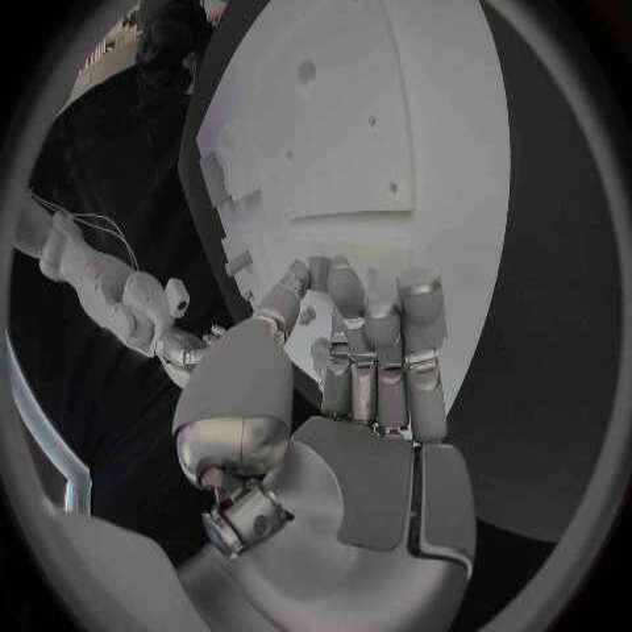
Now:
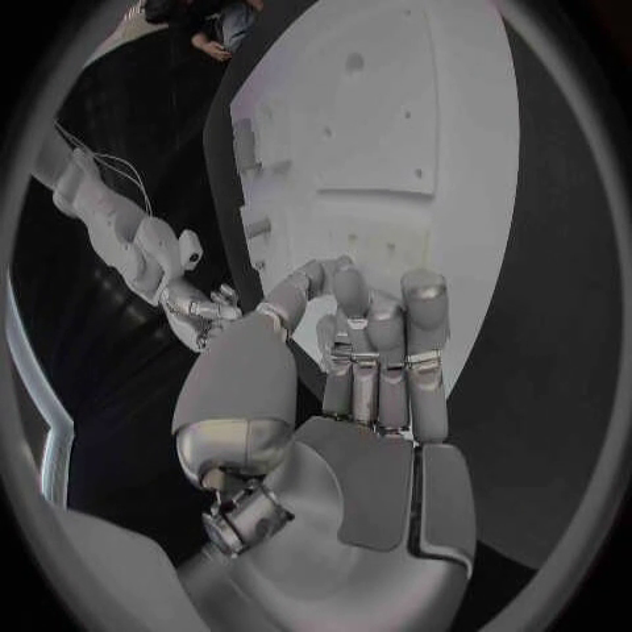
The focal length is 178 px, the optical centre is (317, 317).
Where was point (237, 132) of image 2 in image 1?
[206, 166]
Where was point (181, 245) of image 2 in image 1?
[168, 295]
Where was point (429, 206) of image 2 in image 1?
[409, 222]
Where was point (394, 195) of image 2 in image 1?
[369, 214]
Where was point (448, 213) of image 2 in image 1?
[431, 227]
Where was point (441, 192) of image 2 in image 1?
[422, 205]
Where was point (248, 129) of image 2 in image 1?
[215, 162]
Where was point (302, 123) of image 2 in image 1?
[264, 149]
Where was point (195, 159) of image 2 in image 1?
[176, 192]
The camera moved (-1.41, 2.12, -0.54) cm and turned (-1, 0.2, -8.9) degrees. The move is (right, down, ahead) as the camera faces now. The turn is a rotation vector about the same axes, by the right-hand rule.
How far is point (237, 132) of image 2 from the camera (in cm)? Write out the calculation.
Same point in image 1: (206, 166)
Lens distortion: too large to triangulate
Depth ≈ 17.6 cm
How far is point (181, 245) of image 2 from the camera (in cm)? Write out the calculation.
Same point in image 1: (168, 295)
Lens distortion: too large to triangulate
Depth ≈ 24.5 cm
